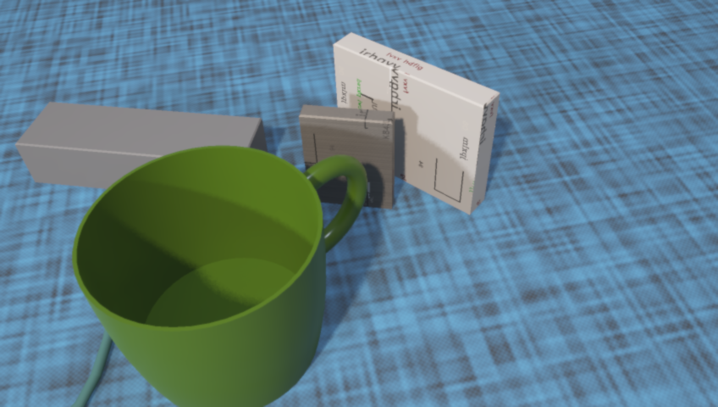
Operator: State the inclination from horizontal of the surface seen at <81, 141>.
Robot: 0°
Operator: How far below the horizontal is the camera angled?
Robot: 46°
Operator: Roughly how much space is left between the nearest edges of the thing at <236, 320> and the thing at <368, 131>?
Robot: 2.0 cm
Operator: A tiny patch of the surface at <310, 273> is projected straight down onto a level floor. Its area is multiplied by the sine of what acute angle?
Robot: 0°
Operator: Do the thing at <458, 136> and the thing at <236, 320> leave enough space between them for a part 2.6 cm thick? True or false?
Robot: true
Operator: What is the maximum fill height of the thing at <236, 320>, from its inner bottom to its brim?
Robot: 6.9 cm
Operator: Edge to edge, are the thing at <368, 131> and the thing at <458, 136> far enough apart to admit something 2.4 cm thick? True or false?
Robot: false
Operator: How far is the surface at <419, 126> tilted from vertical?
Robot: 0°
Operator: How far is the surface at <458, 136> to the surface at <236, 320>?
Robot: 15.8 cm
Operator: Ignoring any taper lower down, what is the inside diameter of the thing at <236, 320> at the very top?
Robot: 9.4 cm
